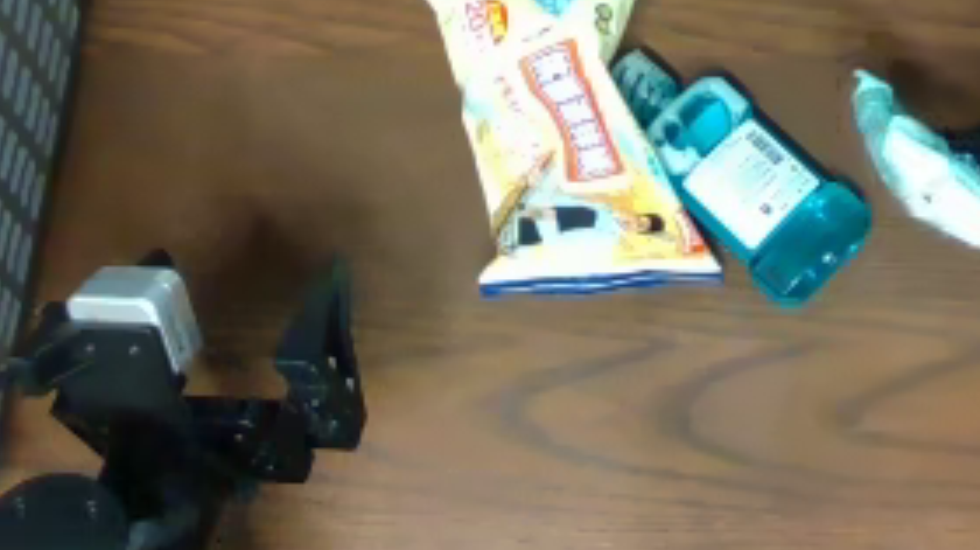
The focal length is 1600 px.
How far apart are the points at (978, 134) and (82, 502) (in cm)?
45.9
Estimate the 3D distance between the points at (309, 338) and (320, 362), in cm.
1.4
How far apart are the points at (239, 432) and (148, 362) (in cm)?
5.2
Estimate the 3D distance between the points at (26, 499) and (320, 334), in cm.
14.6
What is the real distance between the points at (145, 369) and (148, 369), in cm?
0.2
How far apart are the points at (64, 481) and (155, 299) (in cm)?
18.3
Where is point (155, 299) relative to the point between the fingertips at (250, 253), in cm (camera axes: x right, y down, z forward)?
-4.8, 2.3, 0.9
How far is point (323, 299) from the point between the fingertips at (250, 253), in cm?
6.6
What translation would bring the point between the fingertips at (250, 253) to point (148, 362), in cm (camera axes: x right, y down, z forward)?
-3.0, 4.3, -6.6
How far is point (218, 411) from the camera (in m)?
0.68
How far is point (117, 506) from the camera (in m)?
0.60
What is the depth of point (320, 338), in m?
0.70
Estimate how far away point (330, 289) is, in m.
0.73
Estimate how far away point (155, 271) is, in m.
0.77
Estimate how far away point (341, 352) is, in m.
0.74
